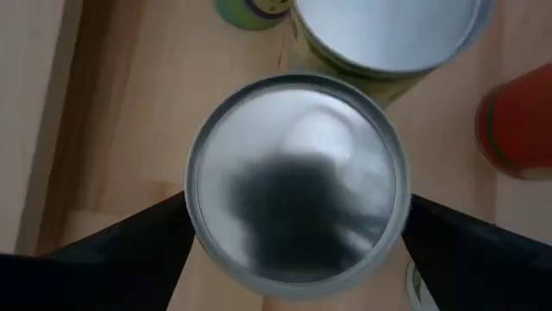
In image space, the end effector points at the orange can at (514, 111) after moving up.
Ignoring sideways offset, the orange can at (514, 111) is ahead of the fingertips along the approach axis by 2 inches.
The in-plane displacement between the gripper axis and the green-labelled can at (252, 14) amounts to 1 inch left and 3 inches up.
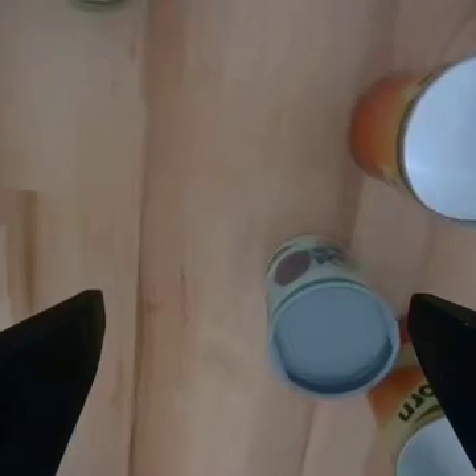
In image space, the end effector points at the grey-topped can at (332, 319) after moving down.
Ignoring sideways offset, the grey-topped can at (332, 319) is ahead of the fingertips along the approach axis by 4 inches.
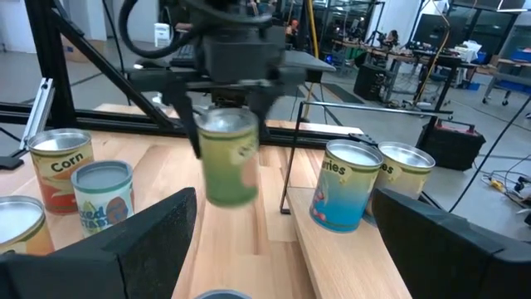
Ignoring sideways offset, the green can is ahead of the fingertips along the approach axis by 6 inches.
